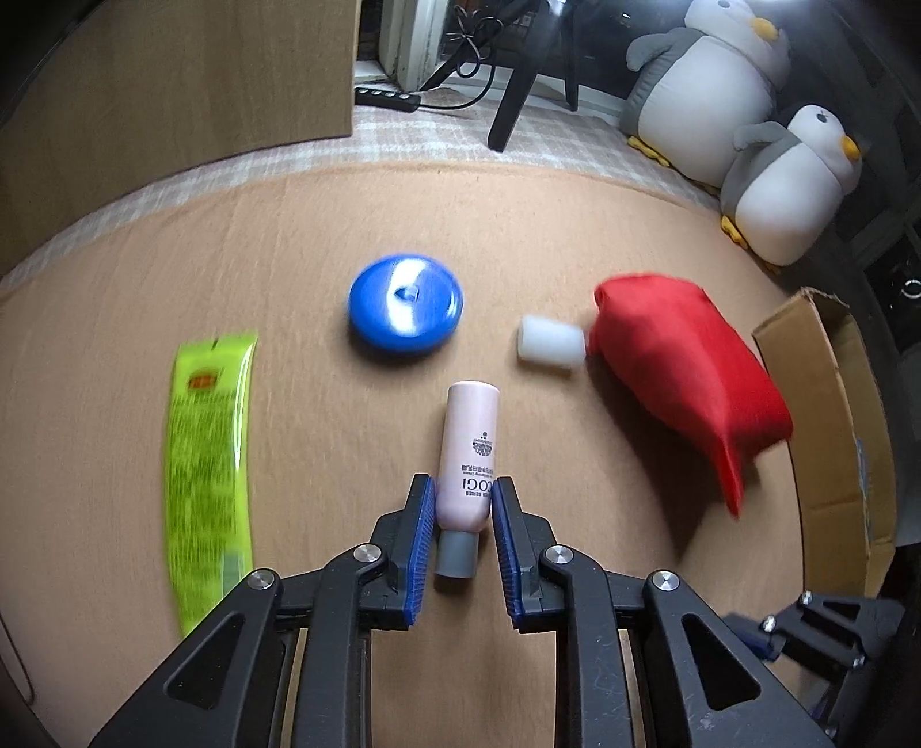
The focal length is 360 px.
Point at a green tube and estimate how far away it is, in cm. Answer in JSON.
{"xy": [208, 461], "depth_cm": 11.0}
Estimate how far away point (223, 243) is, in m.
0.157
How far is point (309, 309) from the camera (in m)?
0.152
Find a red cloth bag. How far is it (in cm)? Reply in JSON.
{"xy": [684, 367], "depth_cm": 12.5}
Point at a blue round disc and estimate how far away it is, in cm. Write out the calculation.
Pixel: (406, 310)
Endpoints: (347, 297), (462, 310)
Size in the image = √((462 - 347)² + (310 - 297)²) = 116 px
Actual size ≈ 5.0 cm
Distance from the camera = focal length × actual size / size in the image = 360 × 5.0 / 116 = 15.5 cm
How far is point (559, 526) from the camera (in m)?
0.138
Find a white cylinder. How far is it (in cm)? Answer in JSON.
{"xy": [550, 340], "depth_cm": 15.5}
